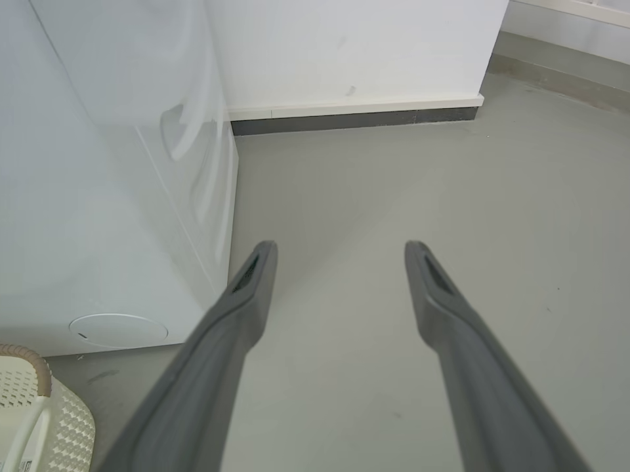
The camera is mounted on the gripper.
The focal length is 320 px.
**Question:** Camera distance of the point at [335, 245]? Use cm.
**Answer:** It's roughly 64.0 cm from the lens.

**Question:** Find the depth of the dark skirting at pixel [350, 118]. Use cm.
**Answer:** The camera is 88.1 cm from the dark skirting at pixel [350, 118].

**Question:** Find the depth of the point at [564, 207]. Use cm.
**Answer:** That's 66.9 cm.

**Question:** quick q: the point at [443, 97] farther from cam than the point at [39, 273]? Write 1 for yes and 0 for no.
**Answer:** 1

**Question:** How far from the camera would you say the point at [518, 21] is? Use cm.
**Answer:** I'd say 119.3 cm.

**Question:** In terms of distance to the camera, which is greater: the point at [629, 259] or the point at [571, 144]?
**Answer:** The point at [571, 144].

